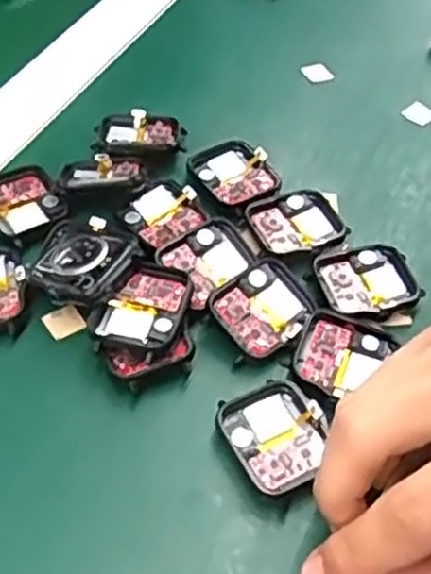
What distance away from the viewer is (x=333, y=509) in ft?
0.76

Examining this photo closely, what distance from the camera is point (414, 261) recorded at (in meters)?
0.34

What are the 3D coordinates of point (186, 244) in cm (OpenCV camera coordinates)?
(-1.3, -2.0, 32.8)

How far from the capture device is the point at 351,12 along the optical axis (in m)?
0.48

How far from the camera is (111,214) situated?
1.123 feet

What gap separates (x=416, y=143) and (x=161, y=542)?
0.858 ft

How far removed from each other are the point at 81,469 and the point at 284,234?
0.472 feet

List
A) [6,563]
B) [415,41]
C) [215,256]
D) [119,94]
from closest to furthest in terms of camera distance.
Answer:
[6,563] < [215,256] < [119,94] < [415,41]

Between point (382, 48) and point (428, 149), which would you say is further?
point (382, 48)

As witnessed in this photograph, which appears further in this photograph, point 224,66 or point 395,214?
point 224,66

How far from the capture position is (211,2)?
475mm

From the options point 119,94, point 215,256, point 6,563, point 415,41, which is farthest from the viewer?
point 415,41

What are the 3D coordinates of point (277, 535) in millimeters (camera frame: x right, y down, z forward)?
(22, 90, 260)

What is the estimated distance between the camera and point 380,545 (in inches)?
8.26

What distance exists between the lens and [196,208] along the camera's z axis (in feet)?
1.14

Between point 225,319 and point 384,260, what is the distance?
0.08m

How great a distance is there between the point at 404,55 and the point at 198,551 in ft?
1.11

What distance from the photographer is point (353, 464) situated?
22.2 centimetres

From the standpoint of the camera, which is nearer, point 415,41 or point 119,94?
point 119,94

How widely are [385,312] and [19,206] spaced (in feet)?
0.59

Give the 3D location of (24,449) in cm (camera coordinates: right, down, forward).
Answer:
(-7.3, 6.2, 27.4)

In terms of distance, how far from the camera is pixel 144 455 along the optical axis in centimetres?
27.6

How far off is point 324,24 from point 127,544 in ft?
1.17
